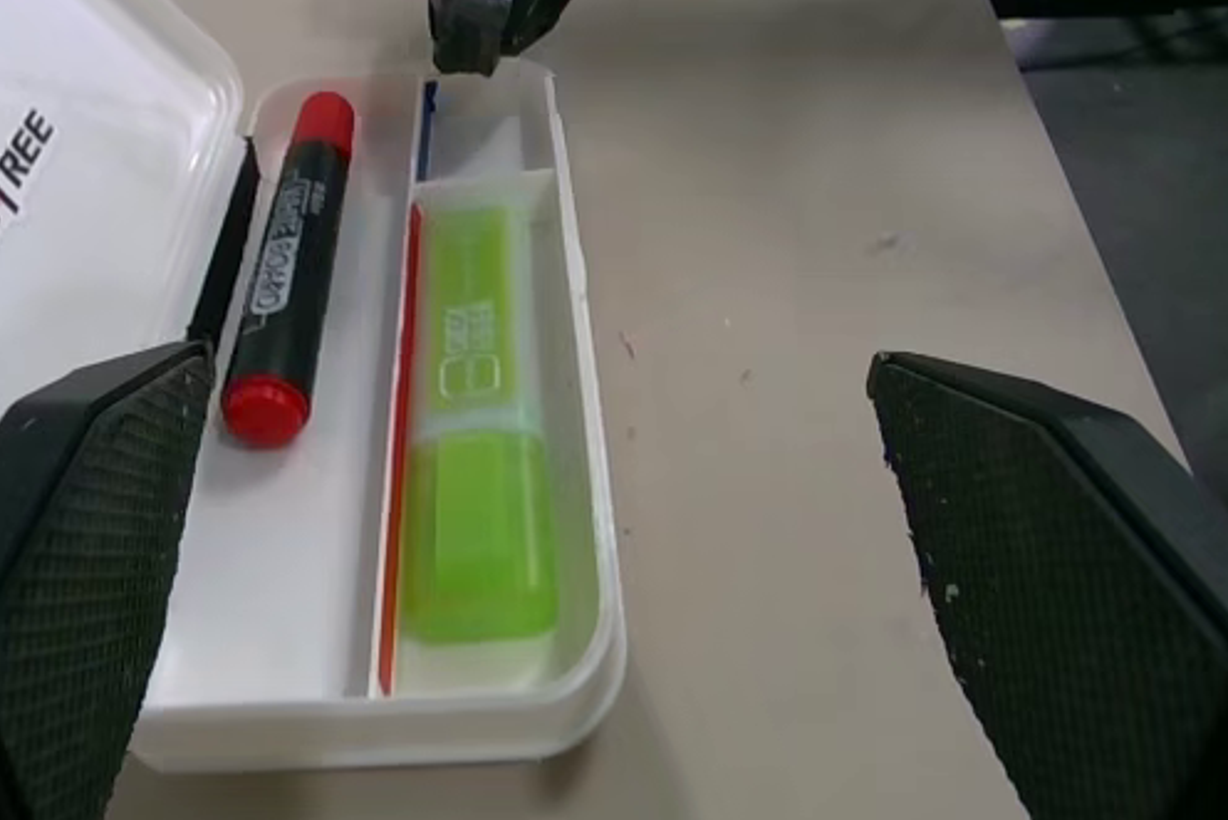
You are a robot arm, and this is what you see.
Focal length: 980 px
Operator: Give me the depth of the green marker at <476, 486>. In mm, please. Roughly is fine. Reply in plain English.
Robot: Around 178 mm.
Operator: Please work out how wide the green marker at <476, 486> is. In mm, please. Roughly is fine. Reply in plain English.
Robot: Around 25 mm, I'd say.
